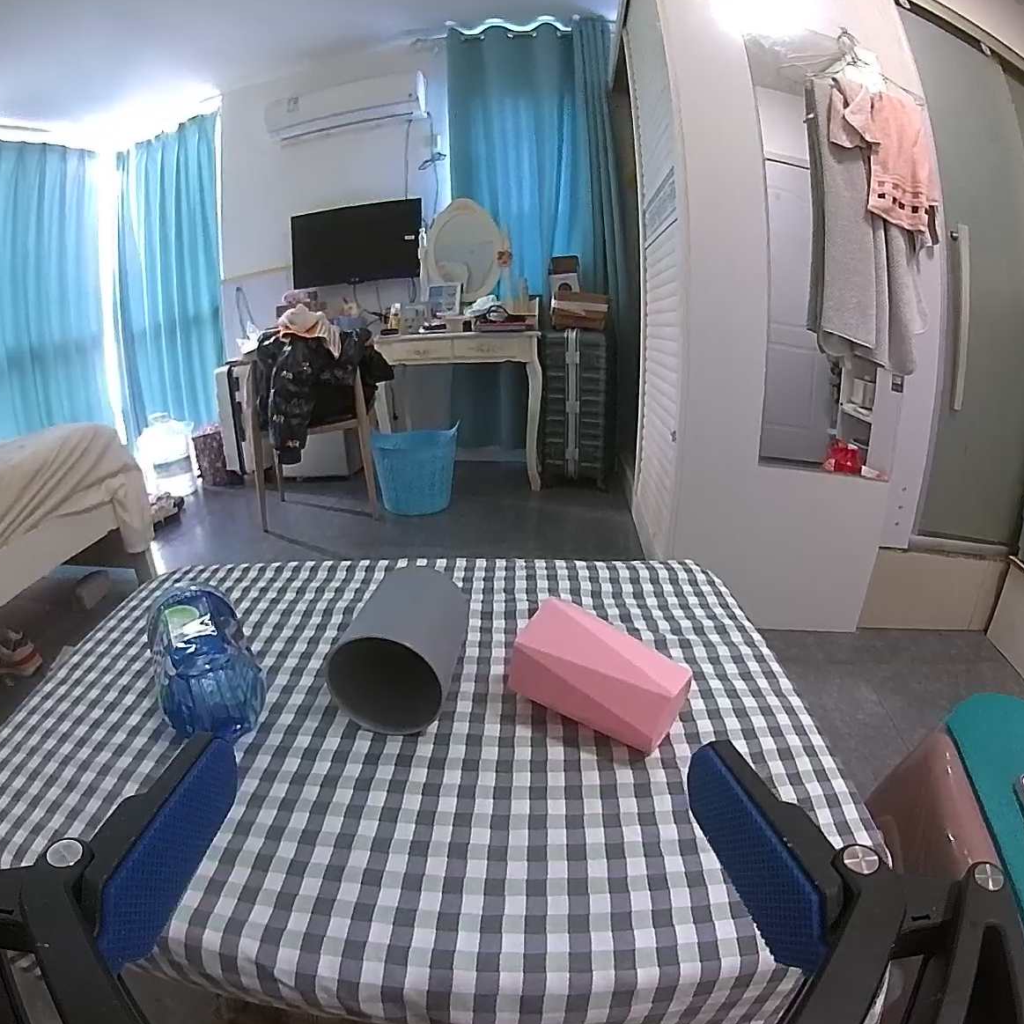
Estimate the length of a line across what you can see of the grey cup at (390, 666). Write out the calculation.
True span ~ 11.4 cm
Opposite edges: (367, 727), (429, 568)
Span in pixels = sqrt((429 - 367)**2 + (727 - 568)**2) = 171 px
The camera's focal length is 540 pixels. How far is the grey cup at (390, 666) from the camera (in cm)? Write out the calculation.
Distance from the camera = focal length * true span / span in pixels = 540 * 11.4 / 171 = 36.0 cm
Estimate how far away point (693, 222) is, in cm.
90.7
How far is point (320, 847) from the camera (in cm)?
24.3
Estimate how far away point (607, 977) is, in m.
0.17
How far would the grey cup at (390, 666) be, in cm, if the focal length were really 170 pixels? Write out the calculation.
Distance from the camera = focal length * true span / span in pixels = 170 * 11.4 / 171 = 11.3 cm
